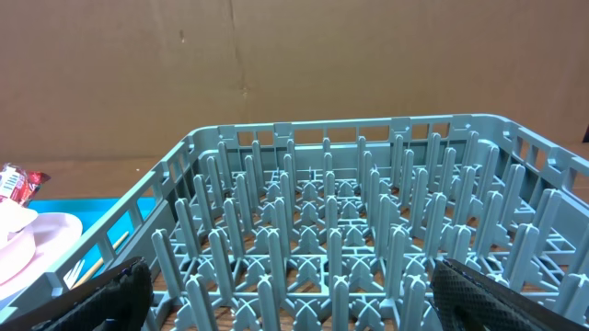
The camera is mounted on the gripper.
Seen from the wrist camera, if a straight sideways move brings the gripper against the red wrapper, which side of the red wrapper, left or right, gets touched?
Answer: right
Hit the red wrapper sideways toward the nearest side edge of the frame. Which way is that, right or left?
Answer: left
